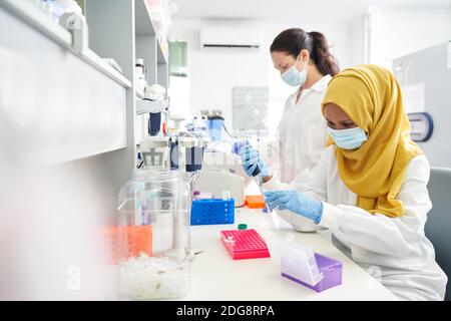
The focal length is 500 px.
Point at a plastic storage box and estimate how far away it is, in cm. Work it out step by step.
Pixel: (306, 265)
Edge pixels: (268, 245), (341, 283)
Size in the image = sqrt((341 - 268)^2 + (283 - 245)^2) = 82 px
True size ≈ 16.1 cm
Distance = focal length * true size / size in the image = 500 * 16.1 / 82 = 98.2 cm
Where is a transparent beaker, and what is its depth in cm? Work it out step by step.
Pixel: (154, 235)
Edge pixels: (153, 298), (154, 169)
Size in the image = sqrt((154 - 153)^2 + (298 - 169)^2) = 129 px
True size ≈ 27.5 cm
Distance = focal length * true size / size in the image = 500 * 27.5 / 129 = 106.6 cm
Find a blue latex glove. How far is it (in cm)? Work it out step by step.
Pixel: (295, 204)
Edge pixels: (265, 194), (322, 212)
Size in the image = sqrt((322 - 265)^2 + (212 - 194)^2) = 60 px
True size ≈ 14.6 cm
Distance = focal length * true size / size in the image = 500 * 14.6 / 60 = 121.7 cm
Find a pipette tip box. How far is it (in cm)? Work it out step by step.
Pixel: (324, 269)
Edge pixels: (282, 274), (342, 273)
Size in the image = sqrt((342 - 282)^2 + (274 - 273)^2) = 60 px
True size ≈ 11.7 cm
Distance = focal length * true size / size in the image = 500 * 11.7 / 60 = 97.5 cm
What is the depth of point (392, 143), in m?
1.23
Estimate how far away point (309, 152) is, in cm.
177.6
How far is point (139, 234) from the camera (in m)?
1.00
